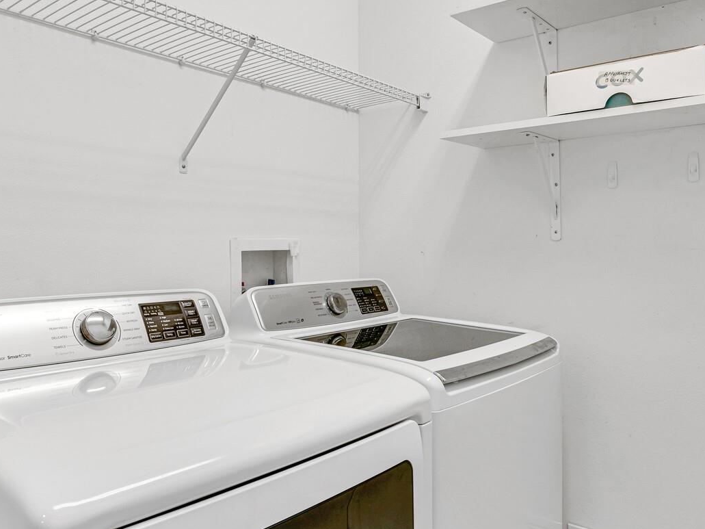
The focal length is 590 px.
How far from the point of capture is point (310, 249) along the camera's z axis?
2.03 meters

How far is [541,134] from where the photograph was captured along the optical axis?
1.62 metres

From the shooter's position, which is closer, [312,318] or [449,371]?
[449,371]

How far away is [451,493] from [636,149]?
1081 millimetres

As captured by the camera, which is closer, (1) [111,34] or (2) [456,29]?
(1) [111,34]

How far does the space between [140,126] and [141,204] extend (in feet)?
0.67

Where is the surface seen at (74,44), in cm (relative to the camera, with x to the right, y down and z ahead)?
(-66, -53, 140)

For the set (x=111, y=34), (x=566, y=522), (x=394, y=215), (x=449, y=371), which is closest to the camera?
(x=449, y=371)

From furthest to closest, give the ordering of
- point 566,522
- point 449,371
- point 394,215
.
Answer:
point 394,215
point 566,522
point 449,371

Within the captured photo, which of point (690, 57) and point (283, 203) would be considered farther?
point (283, 203)

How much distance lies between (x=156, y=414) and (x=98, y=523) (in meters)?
0.23

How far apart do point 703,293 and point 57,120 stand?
166 cm

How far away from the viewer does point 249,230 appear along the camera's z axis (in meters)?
1.82

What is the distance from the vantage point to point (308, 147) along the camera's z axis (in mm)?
2029

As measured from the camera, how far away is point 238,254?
178 cm

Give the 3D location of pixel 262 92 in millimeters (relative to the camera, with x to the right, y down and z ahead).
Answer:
(-283, -550, 1856)

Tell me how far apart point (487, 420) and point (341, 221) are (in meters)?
1.13

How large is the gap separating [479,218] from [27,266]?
129 cm

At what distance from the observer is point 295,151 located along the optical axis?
1978 mm

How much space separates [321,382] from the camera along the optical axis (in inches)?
40.6

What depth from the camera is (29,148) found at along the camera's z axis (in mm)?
1331

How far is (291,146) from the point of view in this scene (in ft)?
6.44

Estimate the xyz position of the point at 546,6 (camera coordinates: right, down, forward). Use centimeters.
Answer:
(53, -70, 155)
